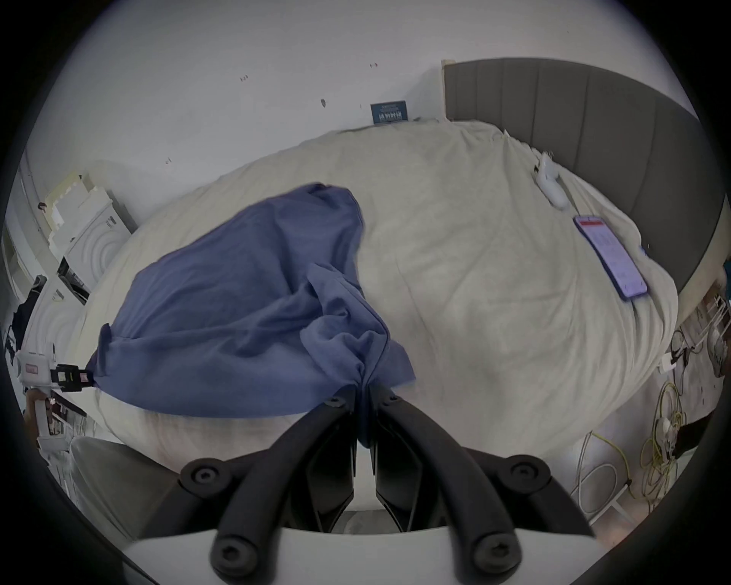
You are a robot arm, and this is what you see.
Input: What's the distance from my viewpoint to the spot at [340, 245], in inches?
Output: 10.7 inches or so.
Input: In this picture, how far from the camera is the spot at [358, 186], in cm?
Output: It's about 36.5 centimeters away.
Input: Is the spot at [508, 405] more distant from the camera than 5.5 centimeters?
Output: yes
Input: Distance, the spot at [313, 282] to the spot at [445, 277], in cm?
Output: I'd say 13.7 centimeters.
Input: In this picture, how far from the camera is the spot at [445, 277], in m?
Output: Approximately 0.216 meters.
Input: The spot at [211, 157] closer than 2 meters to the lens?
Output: yes
